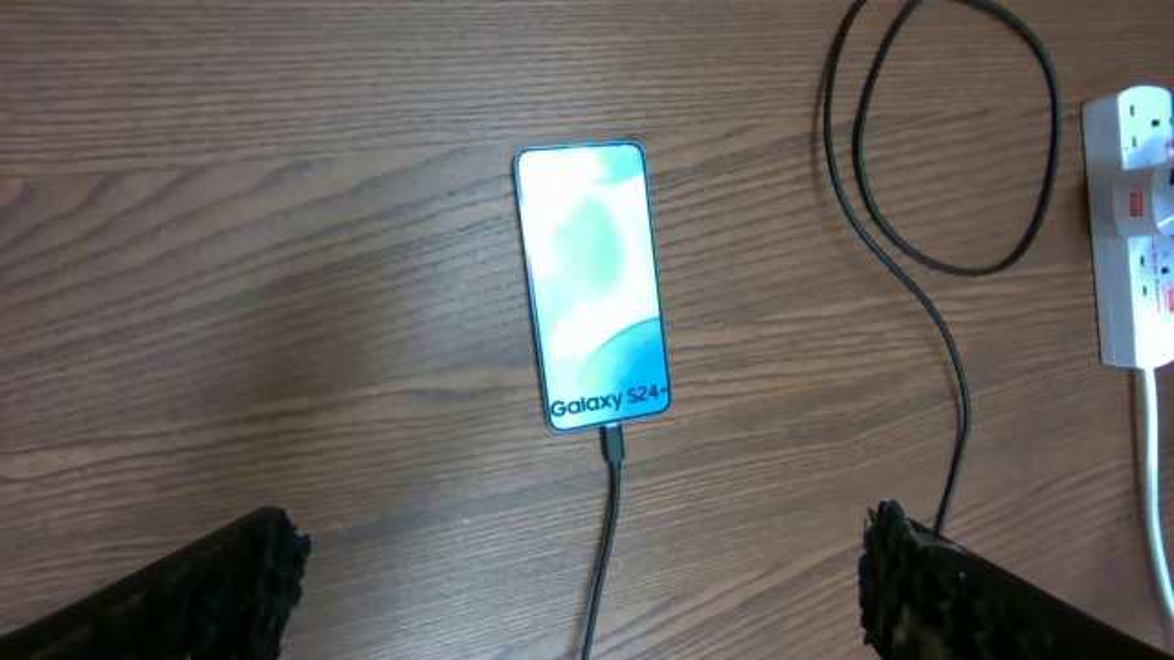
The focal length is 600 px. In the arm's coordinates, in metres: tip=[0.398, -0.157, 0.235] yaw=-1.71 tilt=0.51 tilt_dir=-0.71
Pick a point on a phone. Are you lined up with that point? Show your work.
Phone: at (584, 200)
Going straight down, the gripper lands at: (457, 377)
Offset right in the image ≈ 0.068 m
Offset up in the image ≈ 0.098 m
Image right, in the arm's axes = (cos(yaw), sin(yaw)) = (cos(-1.71), sin(-1.71)) = (-0.139, -0.990)
Image up, in the arm's axes = (-sin(yaw), cos(yaw)) = (0.990, -0.139)
Move = offset right × image right + offset up × image up = 0.068 × (-0.139, -0.990) + 0.098 × (0.990, -0.139) = (0.088, -0.081) m
Goal = tip + move = (0.398, -0.157) + (0.088, -0.081) = (0.486, -0.238) m
Distance to move = √(0.088² + (-0.081)²) = 0.120 m
Lined up (within 0.02 m)? 0.120 ≥ 0.02, so no
